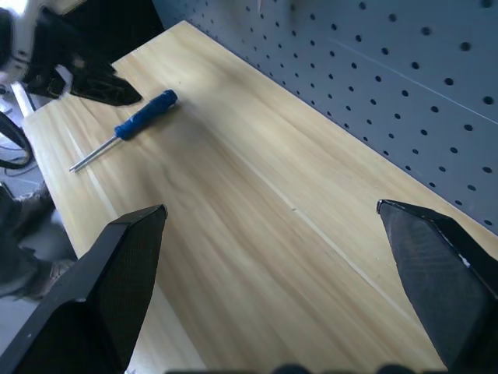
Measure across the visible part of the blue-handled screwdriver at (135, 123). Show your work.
True size ~ 15.3 cm
Opposite edges: (72, 171), (174, 94)
Size in pixels = sqrt((174 - 72)**2 + (171 - 94)**2) = 128 px
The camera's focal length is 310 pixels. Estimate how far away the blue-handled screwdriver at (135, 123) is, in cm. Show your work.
Distance from the camera = focal length * true size / size in pixels = 310 * 15.3 / 128 = 37.1 cm
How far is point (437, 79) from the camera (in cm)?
20.3
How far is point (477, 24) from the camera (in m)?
0.16
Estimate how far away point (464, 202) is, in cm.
24.9
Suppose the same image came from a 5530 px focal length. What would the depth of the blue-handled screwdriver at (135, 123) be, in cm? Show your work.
Distance from the camera = focal length * true size / size in pixels = 5530 * 15.3 / 128 = 661.0 cm
